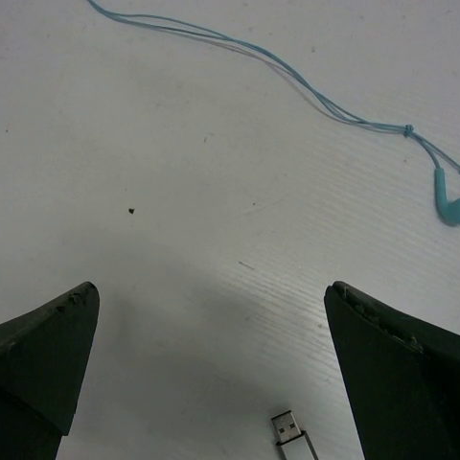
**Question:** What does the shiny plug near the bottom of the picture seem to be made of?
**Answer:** It seems to be made of silver-coloured metal.

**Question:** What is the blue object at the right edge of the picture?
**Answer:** It looks like an earbud on a thin blue cord.

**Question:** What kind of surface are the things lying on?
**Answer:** They are lying on a plain, pale surface with a few dark specks, probably a tabletop.

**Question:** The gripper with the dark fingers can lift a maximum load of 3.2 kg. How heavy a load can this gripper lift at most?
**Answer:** It can lift at most 3.2 kg.

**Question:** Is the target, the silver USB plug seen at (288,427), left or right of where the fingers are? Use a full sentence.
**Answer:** With the gripper as reference, the silver USB plug seen at (288,427) sits to the right.

